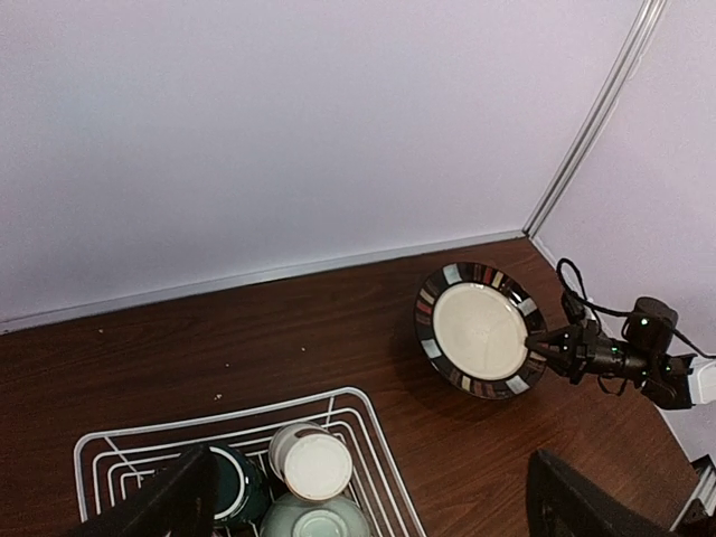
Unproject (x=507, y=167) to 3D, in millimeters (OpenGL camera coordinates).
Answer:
(277, 222, -691)

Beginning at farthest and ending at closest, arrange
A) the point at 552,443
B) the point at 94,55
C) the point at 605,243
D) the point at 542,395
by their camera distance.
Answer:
1. the point at 605,243
2. the point at 542,395
3. the point at 552,443
4. the point at 94,55

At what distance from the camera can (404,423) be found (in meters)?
0.485

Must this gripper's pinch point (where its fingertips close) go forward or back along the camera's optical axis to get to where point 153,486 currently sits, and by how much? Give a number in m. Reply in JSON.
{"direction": "back", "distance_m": 0.026}

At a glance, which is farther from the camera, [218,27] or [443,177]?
[443,177]

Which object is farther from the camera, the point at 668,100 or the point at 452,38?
the point at 668,100

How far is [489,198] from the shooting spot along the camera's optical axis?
0.738 m

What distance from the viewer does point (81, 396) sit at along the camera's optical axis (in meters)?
0.388

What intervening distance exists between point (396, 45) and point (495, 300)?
410 mm

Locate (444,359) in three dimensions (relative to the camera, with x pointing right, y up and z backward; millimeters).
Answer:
(103, -107, -489)

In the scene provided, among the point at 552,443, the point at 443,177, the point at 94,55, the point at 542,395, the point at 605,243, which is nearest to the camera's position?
the point at 94,55

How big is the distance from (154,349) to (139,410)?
3.68 inches

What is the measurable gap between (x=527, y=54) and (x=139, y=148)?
582 millimetres

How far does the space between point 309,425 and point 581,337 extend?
15.30 inches

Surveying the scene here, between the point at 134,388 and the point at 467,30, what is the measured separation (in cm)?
66.3

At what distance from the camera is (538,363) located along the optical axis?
0.520m

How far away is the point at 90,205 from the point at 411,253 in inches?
21.81

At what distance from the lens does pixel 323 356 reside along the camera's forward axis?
53.0 cm

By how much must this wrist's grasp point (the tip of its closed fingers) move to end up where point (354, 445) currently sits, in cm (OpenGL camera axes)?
(-1.8, -15.9, -35.7)

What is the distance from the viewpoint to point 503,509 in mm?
420

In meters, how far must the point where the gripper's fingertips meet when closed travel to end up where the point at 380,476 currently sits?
0.388

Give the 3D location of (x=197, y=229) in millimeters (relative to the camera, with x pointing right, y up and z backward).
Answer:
(-243, 71, -498)

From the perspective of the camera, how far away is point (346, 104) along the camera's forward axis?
0.458 meters

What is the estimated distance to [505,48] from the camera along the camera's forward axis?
1.563 feet

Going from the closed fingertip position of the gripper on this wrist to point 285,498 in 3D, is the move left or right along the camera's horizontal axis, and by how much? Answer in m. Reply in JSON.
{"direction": "left", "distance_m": 0.086}

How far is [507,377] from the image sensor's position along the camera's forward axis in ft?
1.640

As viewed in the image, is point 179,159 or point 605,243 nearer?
point 179,159
